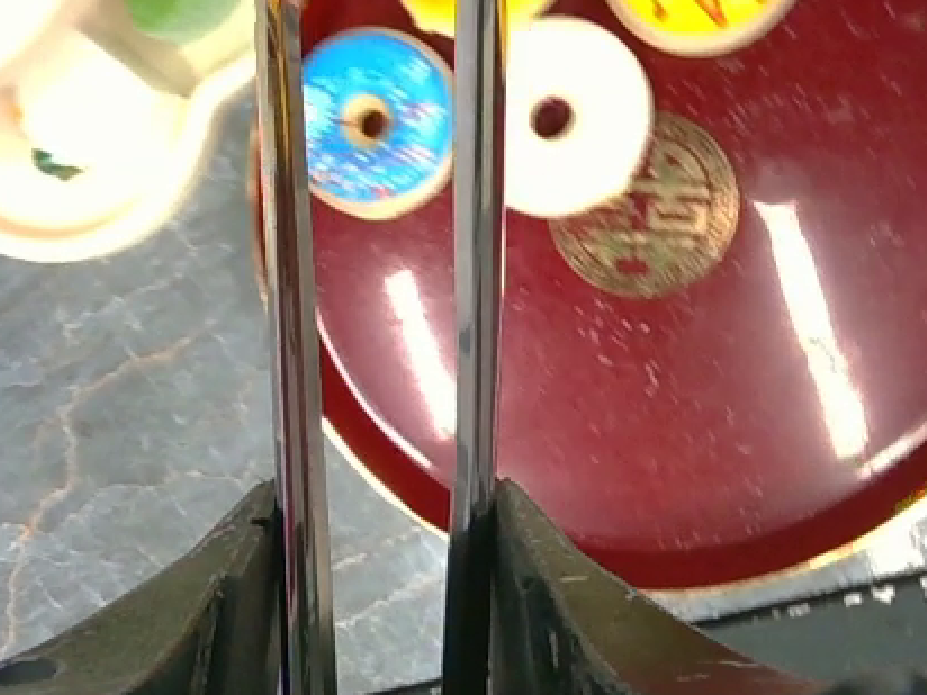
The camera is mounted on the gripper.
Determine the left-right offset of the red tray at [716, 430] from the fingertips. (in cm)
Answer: 12.9 centimetres right.
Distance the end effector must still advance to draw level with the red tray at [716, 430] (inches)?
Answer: About 5.3 inches.
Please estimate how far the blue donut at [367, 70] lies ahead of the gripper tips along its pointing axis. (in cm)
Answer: About 21.8 centimetres.
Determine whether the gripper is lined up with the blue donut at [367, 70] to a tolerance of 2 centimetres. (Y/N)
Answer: N.
